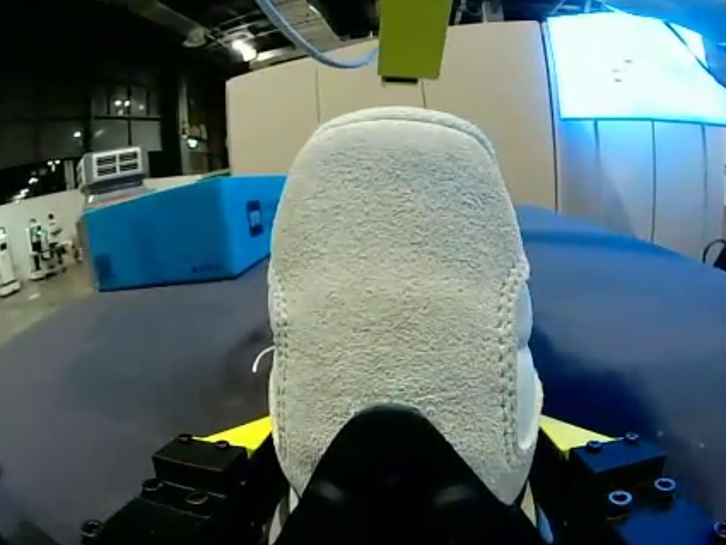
Operator: What's the range from the camera to the surface at [125, 327]? Round it. Tell me briefly.
Robot: 33 centimeters, roughly.
Operator: Please estimate how far the surface at [224, 349] lies from the surface at [159, 260]. Round it. Tell me briefly.
Robot: Best guess: 31 centimeters.
Operator: dist the surface at [448, 306] to the surface at [542, 164]? Round it. Tell me briefly.
Robot: Approximately 229 centimeters.
Operator: What is the depth value of the surface at [542, 164]? Round it. Answer in a sentence.
Robot: The camera is 198 centimeters from the surface at [542, 164].
